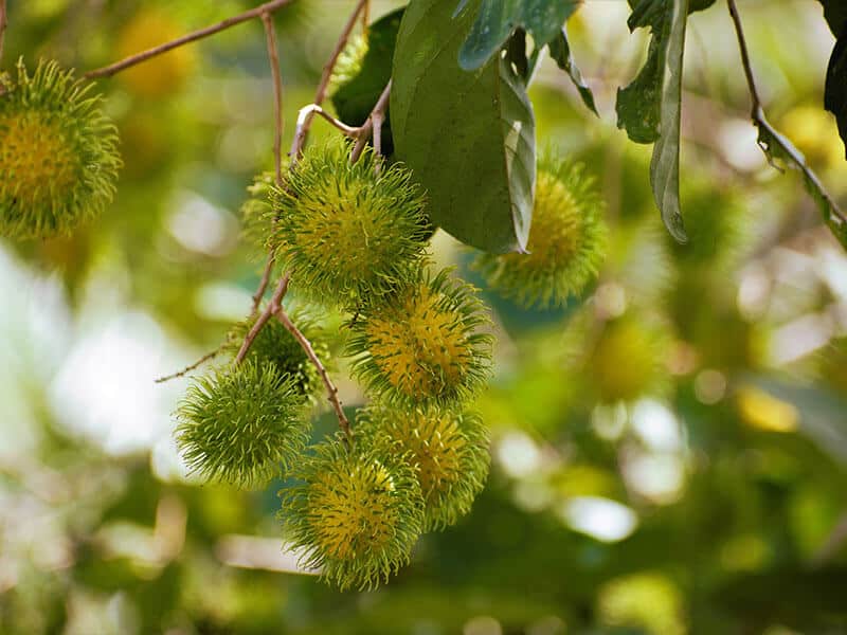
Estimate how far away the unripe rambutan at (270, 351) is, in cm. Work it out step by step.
Edges: (229, 333), (319, 385)
Physical size ~ 3.7 cm
Size in pixels = sqrt((319 - 229)**2 + (385 - 333)**2) = 104 px
Focal length ~ 3740 px
Distance from the camera = focal length * physical size / size in pixels = 3740 * 3.7 / 104 = 133.1 cm
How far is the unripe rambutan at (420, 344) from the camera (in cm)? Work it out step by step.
Edges: (347, 335), (494, 335)
Physical size ~ 4.9 cm
Size in pixels = 494 - 347 = 147 px
Distance from the camera = focal length * physical size / size in pixels = 3740 * 4.9 / 147 = 124.7 cm
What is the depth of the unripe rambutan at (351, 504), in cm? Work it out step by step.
Edges: (341, 438), (341, 590)
Physical size ~ 5.2 cm
Size in pixels = 590 - 438 = 152 px
Distance from the camera = focal length * physical size / size in pixels = 3740 * 5.2 / 152 = 127.9 cm
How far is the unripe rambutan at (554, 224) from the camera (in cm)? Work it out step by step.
Edges: (592, 177), (515, 303)
Physical size ~ 5.3 cm
Size in pixels = sqrt((592 - 515)**2 + (303 - 177)**2) = 148 px
Distance from the camera = focal length * physical size / size in pixels = 3740 * 5.3 / 148 = 133.9 cm
